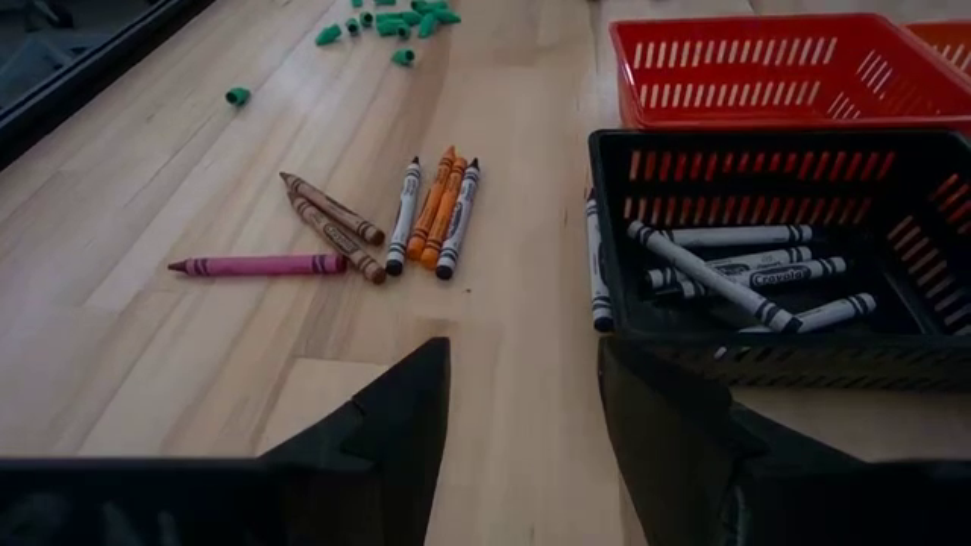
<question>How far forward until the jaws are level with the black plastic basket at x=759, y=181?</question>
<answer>13.2cm</answer>
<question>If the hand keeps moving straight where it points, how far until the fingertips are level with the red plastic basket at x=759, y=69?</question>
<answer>22.5cm</answer>
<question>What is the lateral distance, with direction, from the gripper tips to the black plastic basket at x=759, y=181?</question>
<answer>right: 11.5cm</answer>
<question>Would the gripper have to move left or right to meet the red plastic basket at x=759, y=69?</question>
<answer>right</answer>
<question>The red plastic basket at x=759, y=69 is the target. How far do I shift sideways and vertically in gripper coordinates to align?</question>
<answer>right: 15.3cm and up: 7.3cm</answer>
